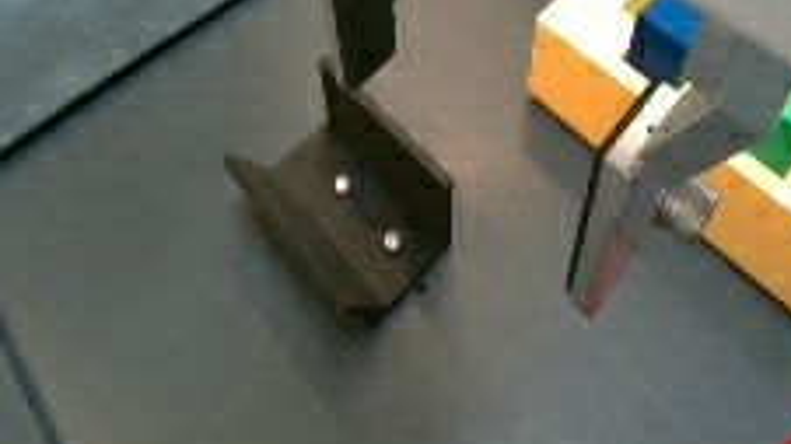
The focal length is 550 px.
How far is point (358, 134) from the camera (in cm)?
37.0
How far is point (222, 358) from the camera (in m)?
0.326
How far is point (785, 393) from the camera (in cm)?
31.6
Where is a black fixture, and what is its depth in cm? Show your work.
Position in the image: (344, 204)
Edges: (298, 146), (422, 275)
Apparent span = sqrt((422 - 298)^2 + (275 - 146)^2) = 179 px
Real span ≈ 11.9 cm
Distance from the camera = focal length * real span / apparent span = 550 * 11.9 / 179 = 36.6 cm
